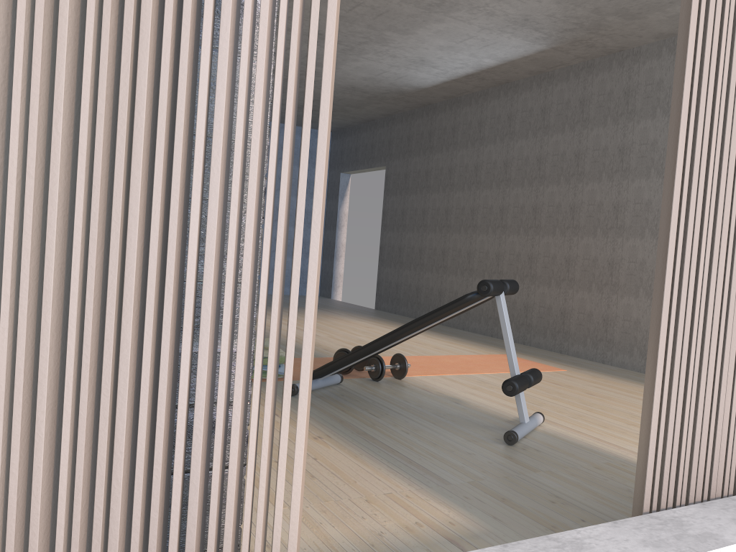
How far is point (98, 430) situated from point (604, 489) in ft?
6.80

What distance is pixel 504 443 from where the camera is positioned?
296 cm

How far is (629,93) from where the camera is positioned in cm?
553

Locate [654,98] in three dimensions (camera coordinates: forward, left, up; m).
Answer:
(5.32, -2.39, 1.48)

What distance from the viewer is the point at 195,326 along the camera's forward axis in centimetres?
151

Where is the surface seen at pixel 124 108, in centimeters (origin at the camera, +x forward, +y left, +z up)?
(92, 35, 24)

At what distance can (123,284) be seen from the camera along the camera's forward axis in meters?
0.95

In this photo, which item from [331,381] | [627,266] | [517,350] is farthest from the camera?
[517,350]

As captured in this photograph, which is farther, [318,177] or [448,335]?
[448,335]

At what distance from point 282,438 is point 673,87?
1.28 metres

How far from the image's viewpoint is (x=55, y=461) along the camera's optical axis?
941 mm

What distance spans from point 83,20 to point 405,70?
6159 millimetres

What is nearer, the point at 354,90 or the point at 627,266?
the point at 627,266

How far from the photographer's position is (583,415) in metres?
3.64

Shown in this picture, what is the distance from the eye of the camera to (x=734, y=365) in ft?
5.61

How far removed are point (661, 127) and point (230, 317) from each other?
5142 mm

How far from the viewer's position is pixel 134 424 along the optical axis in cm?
99

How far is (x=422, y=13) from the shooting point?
16.7ft

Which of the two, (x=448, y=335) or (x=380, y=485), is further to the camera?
(x=448, y=335)

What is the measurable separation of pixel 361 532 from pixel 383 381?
2251 millimetres

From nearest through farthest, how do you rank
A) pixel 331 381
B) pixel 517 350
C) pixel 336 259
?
1. pixel 331 381
2. pixel 517 350
3. pixel 336 259

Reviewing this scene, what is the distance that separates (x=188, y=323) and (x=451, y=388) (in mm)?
3275

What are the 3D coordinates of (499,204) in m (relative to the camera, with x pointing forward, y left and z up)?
(6.94, -1.43, 0.78)
